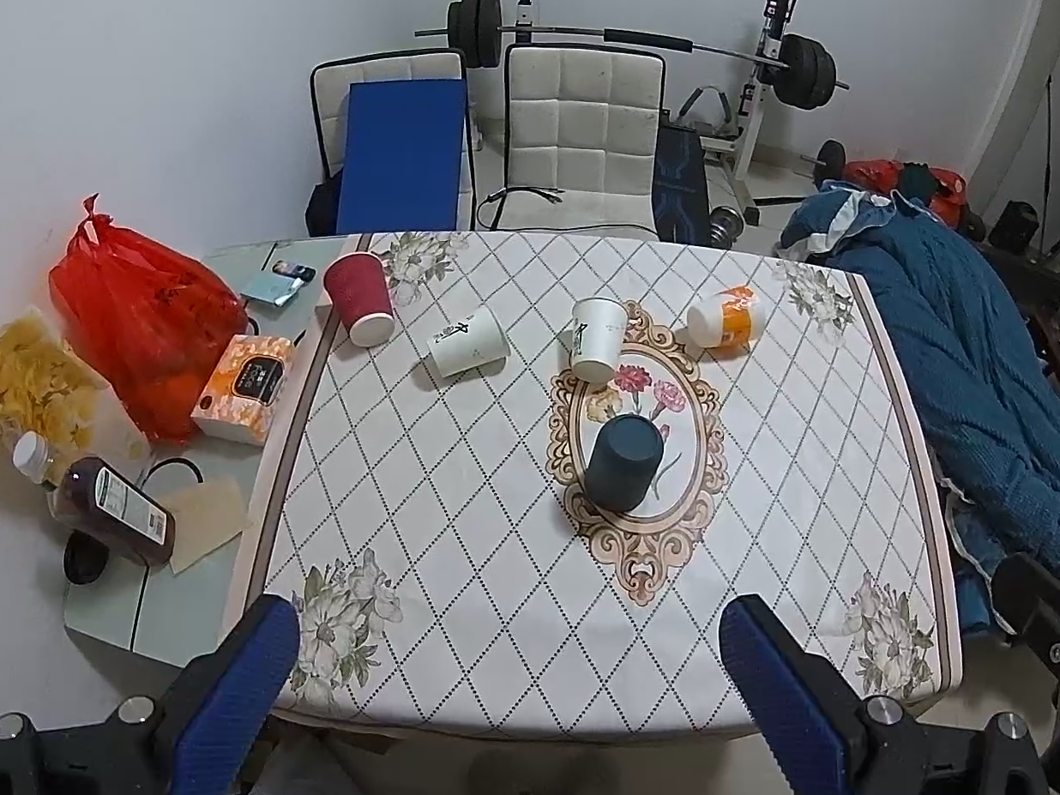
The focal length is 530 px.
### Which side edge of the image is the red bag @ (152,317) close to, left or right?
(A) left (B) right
(A)

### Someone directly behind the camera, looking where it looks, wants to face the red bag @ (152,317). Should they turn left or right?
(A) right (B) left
(B)

